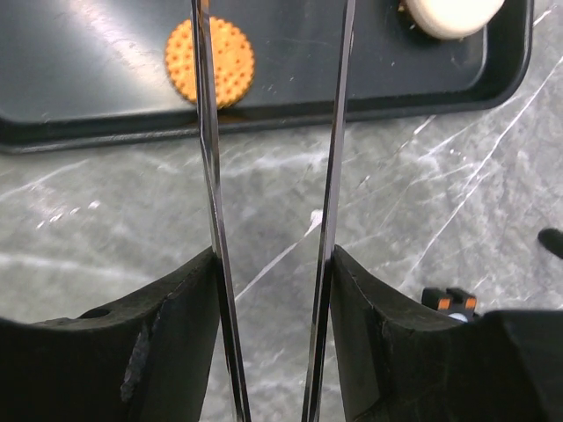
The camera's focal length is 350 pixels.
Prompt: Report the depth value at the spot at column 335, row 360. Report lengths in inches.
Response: 10.1

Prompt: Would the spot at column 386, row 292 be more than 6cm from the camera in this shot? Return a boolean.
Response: True

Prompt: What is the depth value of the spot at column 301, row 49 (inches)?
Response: 8.3

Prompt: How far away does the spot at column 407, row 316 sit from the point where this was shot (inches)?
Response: 2.9

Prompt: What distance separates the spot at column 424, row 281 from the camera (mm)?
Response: 268

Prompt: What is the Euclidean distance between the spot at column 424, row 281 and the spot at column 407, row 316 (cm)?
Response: 21.3

